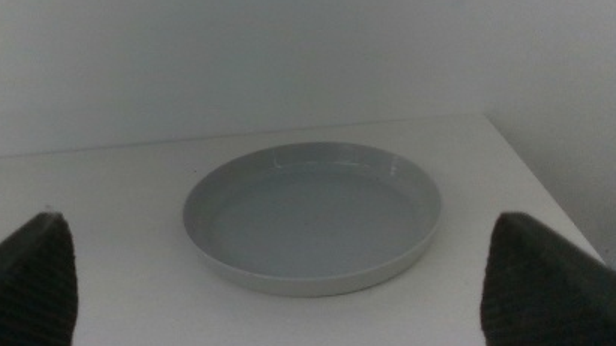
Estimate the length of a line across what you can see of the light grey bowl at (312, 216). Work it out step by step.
Actual size: about 18.0 cm
Edge pixels: (183, 219), (436, 219)
Apparent size = 436 - 183 = 253 px
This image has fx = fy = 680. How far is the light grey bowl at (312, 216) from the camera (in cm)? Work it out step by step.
Distance from the camera = focal length * actual size / apparent size = 680 * 18.0 / 253 = 48.4 cm
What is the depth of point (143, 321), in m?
0.419
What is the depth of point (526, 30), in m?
0.620
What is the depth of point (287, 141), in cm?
63.7
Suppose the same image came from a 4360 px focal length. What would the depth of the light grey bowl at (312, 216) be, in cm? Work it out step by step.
Distance from the camera = focal length * actual size / apparent size = 4360 * 18.0 / 253 = 310.2 cm
